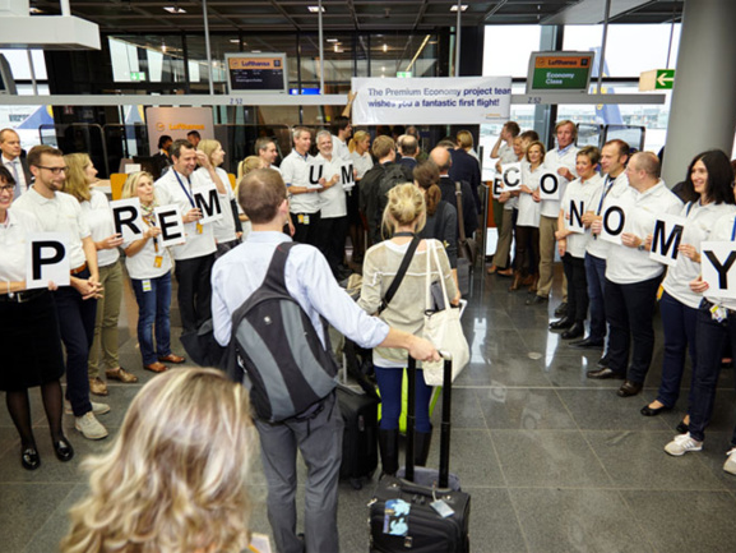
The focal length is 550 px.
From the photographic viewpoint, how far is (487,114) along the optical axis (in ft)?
23.0

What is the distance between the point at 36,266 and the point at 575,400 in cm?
400

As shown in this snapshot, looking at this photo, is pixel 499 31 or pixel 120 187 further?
pixel 499 31

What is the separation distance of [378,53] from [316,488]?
11.9 meters

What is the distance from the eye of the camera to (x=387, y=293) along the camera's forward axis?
2.99m

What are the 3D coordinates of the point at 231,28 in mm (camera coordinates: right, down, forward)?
(-2927, -5306, 11717)

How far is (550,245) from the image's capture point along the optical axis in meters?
6.40

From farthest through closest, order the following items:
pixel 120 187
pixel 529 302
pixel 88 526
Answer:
pixel 120 187 → pixel 529 302 → pixel 88 526

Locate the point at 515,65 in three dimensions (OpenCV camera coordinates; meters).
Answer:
(3.16, -4.49, 11.70)

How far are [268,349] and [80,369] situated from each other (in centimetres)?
242

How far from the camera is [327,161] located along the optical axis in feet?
22.6

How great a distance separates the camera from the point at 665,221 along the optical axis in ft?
12.5

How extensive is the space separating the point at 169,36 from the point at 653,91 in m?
10.5

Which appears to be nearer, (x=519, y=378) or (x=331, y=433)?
(x=331, y=433)

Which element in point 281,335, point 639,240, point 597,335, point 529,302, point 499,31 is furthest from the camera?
point 499,31

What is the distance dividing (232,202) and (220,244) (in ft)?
1.72

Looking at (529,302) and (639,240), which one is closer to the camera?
(639,240)

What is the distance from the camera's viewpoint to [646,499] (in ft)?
10.6

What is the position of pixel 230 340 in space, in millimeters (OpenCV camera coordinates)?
(-551, 255, 2184)

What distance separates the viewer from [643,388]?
4654 mm

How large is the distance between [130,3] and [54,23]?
6.01 meters

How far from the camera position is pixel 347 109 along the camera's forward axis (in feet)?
23.4

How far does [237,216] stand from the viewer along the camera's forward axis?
583cm
